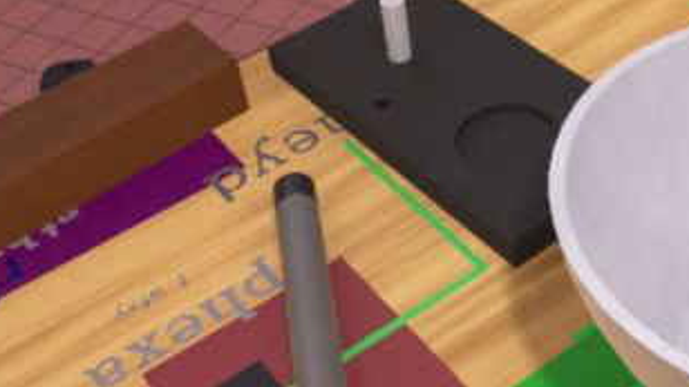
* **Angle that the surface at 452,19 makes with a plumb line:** 90 degrees
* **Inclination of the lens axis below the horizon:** 44 degrees
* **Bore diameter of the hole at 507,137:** 3.4 centimetres
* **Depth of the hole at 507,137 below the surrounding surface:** 0.4 centimetres
